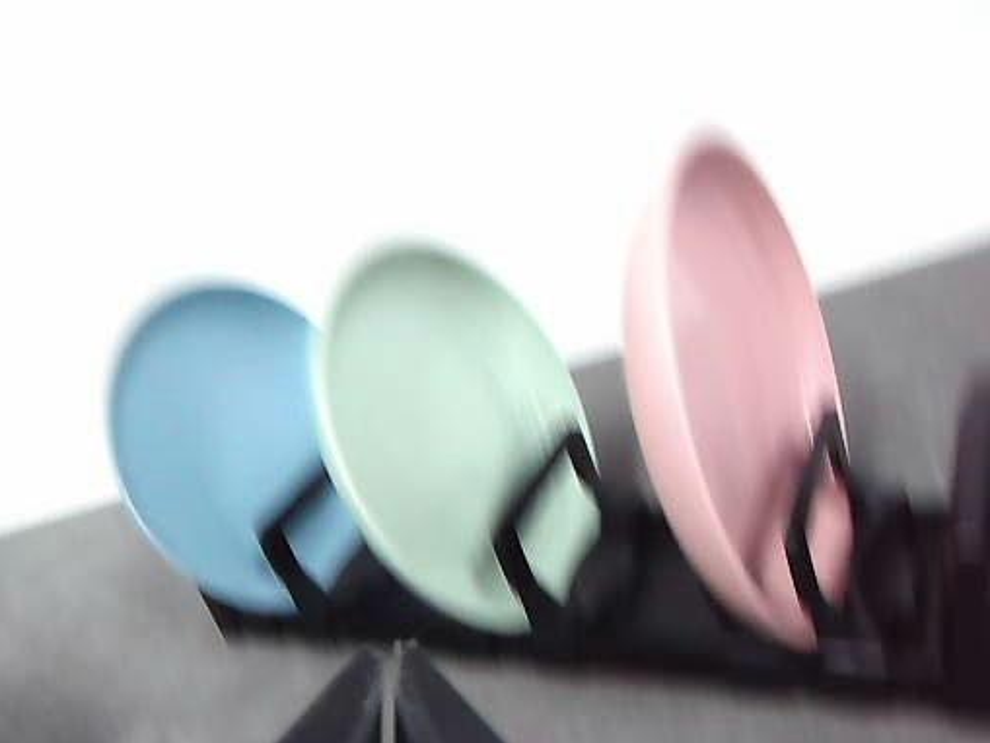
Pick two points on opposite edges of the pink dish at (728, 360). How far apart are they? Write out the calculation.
Actual span ≈ 19.1 cm
Edges: (685, 151), (784, 643)
Span in pixels = √((784 − 685)² + (643 − 151)²) = 502 px
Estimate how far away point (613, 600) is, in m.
0.435
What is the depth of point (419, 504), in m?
0.425
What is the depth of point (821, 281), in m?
0.690
